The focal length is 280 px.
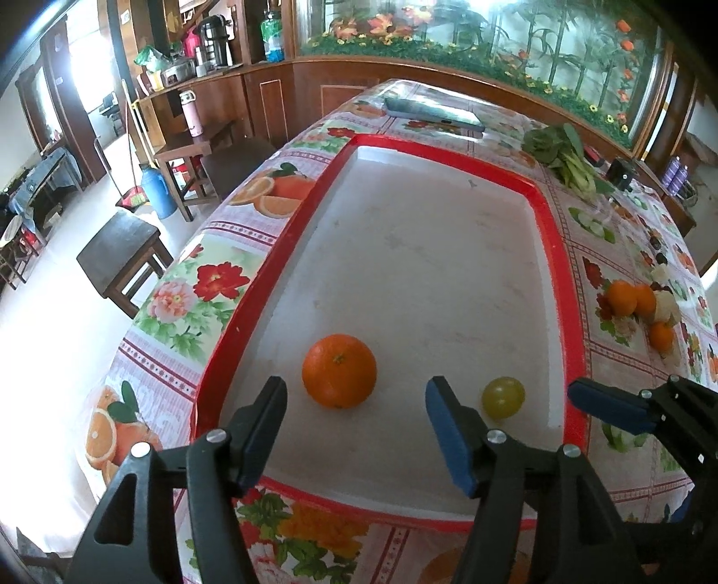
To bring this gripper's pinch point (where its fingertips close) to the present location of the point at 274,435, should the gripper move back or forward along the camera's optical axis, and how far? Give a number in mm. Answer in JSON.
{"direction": "back", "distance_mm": 41}

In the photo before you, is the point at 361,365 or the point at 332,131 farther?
the point at 332,131

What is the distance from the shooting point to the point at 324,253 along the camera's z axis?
0.193 metres

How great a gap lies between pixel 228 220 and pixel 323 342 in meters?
0.147

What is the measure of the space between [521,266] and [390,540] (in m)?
0.215

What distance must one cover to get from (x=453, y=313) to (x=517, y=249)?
0.331ft

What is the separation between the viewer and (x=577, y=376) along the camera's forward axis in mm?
124

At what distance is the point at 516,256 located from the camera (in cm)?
20.1

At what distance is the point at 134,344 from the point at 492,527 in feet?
0.691

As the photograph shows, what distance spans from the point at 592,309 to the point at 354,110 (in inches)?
15.76

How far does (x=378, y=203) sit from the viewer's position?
22.4 centimetres

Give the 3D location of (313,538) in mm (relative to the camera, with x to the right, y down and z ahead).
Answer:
(-21, 116, 103)

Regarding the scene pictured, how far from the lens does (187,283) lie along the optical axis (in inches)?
6.76

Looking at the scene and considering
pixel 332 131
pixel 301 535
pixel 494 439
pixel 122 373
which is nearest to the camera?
pixel 494 439

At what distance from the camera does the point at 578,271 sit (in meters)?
0.201

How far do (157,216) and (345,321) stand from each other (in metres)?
1.765

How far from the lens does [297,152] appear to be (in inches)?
10.28

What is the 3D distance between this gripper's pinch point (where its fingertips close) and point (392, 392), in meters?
0.027

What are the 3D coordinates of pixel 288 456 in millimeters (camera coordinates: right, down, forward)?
(-35, 76, 126)

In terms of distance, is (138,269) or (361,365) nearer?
(361,365)

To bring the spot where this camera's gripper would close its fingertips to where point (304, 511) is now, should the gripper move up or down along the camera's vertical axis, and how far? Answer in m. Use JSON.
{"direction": "down", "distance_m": 0.068}

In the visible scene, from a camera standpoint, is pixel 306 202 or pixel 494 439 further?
pixel 306 202

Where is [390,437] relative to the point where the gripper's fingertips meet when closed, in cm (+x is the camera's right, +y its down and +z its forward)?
(1.8, 3.2, 0.2)

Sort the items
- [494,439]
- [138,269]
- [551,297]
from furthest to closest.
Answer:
[138,269], [551,297], [494,439]

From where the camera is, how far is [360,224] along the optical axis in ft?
0.686

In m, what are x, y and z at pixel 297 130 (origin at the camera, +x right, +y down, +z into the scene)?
(-0.307, -0.951, 1.222)

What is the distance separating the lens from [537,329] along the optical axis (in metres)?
0.167
